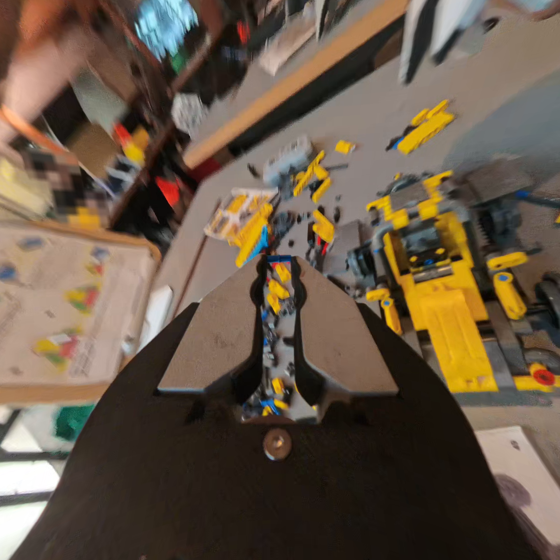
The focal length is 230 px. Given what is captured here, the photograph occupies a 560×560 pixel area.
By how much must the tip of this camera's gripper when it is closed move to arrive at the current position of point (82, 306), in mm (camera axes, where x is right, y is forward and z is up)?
(-311, 219, -58)

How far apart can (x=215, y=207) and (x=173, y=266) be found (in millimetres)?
180

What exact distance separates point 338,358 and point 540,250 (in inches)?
7.34

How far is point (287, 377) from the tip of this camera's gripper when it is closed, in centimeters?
15.6

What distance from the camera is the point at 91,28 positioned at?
4862mm

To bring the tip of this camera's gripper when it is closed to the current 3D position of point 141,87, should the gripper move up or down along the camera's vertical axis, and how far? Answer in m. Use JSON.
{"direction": "up", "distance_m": 3.671}

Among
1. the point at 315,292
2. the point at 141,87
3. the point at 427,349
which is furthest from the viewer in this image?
the point at 141,87

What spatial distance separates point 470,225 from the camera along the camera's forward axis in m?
0.14

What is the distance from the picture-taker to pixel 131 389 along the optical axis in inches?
2.52

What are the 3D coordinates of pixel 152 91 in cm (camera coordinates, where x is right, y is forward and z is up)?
(-204.5, 376.6, 301.7)

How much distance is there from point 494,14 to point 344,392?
0.55m

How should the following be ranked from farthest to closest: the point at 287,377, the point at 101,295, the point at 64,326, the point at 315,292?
1. the point at 101,295
2. the point at 64,326
3. the point at 287,377
4. the point at 315,292

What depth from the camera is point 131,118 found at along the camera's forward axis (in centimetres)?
358.8

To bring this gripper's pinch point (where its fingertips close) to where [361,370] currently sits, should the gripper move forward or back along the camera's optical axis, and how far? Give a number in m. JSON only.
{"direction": "back", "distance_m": 0.083}

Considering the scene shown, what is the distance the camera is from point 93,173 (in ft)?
5.08

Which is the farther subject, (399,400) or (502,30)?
(502,30)

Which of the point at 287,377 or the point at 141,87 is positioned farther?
the point at 141,87

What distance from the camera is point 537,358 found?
13.0cm

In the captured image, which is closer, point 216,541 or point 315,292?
point 216,541

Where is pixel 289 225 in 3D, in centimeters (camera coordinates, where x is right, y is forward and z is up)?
(1.4, 36.8, 8.6)

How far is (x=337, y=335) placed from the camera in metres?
0.08

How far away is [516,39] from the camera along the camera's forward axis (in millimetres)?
283

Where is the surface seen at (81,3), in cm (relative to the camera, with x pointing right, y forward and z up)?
(-394.2, 467.3, 550.9)

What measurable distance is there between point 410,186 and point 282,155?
1.013 feet

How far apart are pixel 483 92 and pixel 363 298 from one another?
0.28m

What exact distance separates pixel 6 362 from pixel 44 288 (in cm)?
12.1

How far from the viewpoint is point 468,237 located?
140mm
